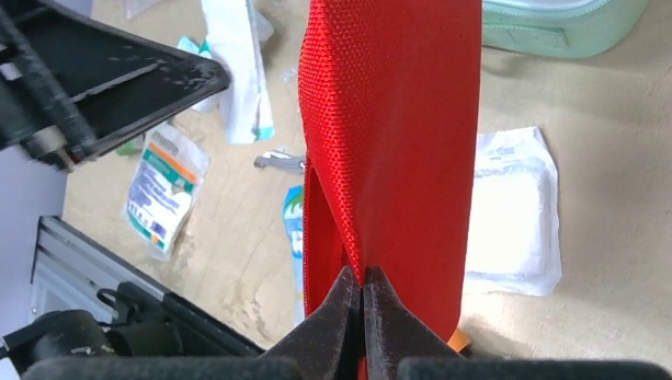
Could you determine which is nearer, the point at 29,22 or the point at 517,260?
the point at 29,22

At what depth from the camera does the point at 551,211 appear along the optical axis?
0.30 meters

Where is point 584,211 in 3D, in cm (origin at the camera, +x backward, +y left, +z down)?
(-29.3, -15.9, 1.4)

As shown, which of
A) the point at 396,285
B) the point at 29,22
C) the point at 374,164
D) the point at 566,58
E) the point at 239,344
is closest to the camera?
the point at 374,164

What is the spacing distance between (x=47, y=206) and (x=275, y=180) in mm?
402

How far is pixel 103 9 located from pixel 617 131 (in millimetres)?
568

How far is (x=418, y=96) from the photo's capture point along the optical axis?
0.13m

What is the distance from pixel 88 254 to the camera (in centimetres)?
59.9

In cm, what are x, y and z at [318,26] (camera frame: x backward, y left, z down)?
(-10.2, 0.3, -3.4)

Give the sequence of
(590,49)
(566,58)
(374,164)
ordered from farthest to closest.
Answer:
(566,58), (590,49), (374,164)

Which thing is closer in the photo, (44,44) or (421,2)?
(421,2)

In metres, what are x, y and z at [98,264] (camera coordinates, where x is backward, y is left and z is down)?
(-0.587, 0.287, 0.091)

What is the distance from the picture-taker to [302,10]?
1.387 feet

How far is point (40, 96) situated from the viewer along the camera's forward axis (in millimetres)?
215

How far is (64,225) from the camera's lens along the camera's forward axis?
63.9cm

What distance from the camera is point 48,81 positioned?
0.22 metres

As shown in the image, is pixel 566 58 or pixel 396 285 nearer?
pixel 396 285

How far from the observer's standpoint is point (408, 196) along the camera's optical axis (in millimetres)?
145

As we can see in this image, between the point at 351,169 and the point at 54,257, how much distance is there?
65.5 cm

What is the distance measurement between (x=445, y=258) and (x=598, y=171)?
17.0 centimetres

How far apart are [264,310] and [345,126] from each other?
363 mm

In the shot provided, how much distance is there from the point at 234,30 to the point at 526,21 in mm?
154

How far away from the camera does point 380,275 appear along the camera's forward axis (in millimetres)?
129
